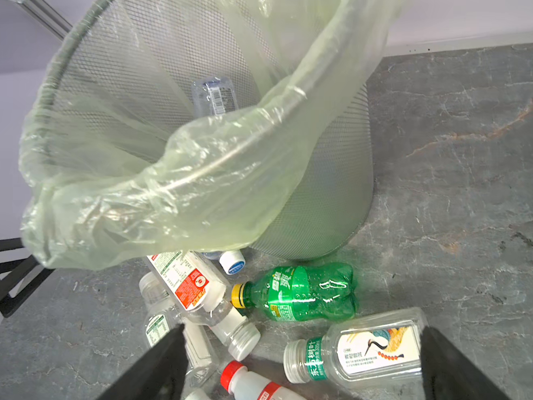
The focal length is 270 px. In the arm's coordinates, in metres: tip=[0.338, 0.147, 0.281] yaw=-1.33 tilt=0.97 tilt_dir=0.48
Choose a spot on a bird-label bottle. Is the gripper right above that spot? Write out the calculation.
Bird-label bottle: at (366, 353)
Spot straight below the gripper: (373, 342)
Error right in the picture ~ -0.007 m
Error up in the picture ~ -0.009 m
Picture right, in the arm's axes = (cos(yaw), sin(yaw)) = (cos(-1.33), sin(-1.33)) = (0.238, -0.971)
Picture up, in the arm's axes = (-sin(yaw), cos(yaw)) = (0.971, 0.238)
Move = error right * picture right + error up * picture up = -0.007 * (0.238, -0.971) + (-0.009) * (0.971, 0.238) = (-0.010, 0.005) m
Target = tip + move = (0.338, 0.147) + (-0.010, 0.005) = (0.328, 0.152) m
Distance to move = sqrt((-0.010)**2 + 0.005**2) = 0.011 m
Lined up (within 0.02 m)? 0.011 < 0.02, so yes
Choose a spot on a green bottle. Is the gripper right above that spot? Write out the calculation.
Green bottle: at (299, 294)
Spot straight below the gripper: (373, 342)
Error right in the picture ~ -0.079 m
Error up in the picture ~ 0.046 m
Picture right, in the arm's axes = (cos(yaw), sin(yaw)) = (cos(-1.33), sin(-1.33)) = (0.238, -0.971)
Picture up, in the arm's axes = (-sin(yaw), cos(yaw)) = (0.971, 0.238)
Move = error right * picture right + error up * picture up = -0.079 * (0.238, -0.971) + 0.046 * (0.971, 0.238) = (0.026, 0.088) m
Target = tip + move = (0.338, 0.147) + (0.026, 0.088) = (0.364, 0.235) m
Distance to move = sqrt(0.026**2 + 0.088**2) = 0.092 m
Lined up (within 0.02 m)? 0.092 >= 0.02, so no
